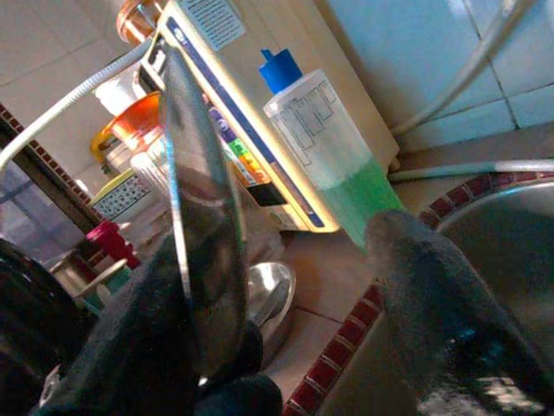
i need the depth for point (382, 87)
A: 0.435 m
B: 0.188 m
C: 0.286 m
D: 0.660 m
A
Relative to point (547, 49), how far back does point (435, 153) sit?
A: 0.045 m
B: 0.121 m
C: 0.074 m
B
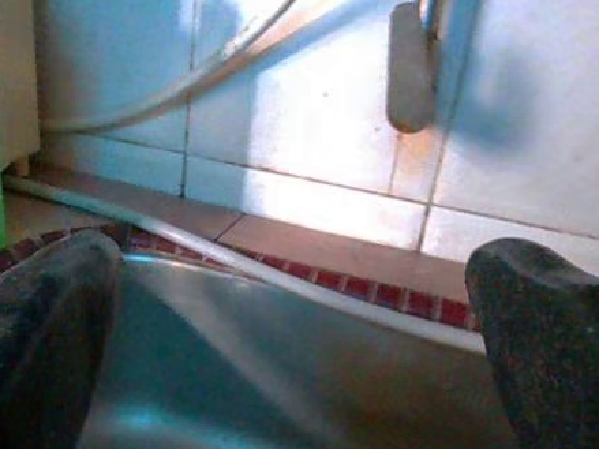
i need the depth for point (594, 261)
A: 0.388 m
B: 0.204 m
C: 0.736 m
A
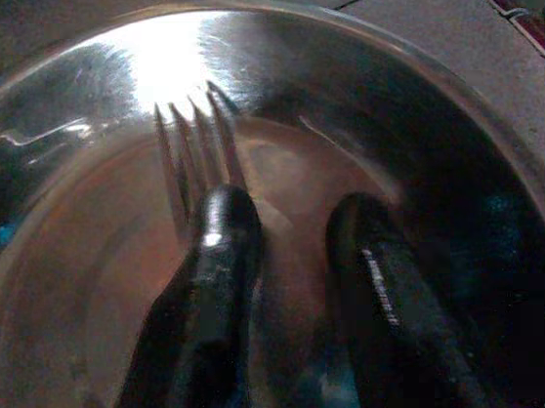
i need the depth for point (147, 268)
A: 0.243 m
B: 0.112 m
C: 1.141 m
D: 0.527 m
B
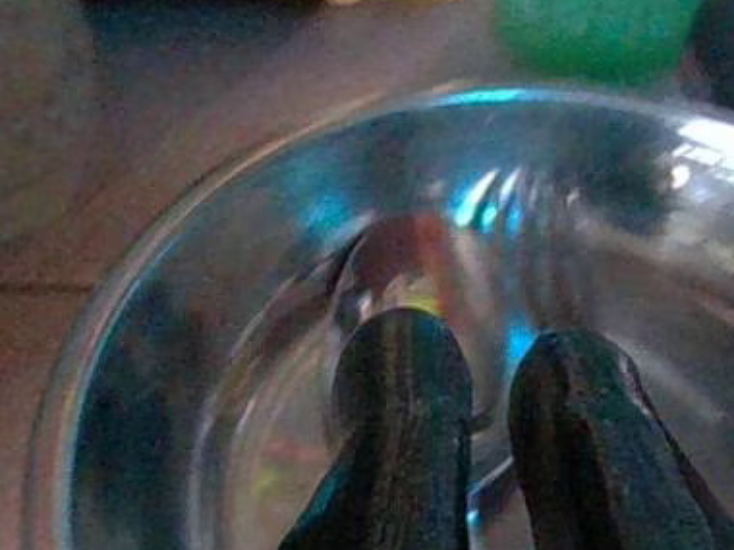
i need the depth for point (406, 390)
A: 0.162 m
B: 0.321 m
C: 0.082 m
C
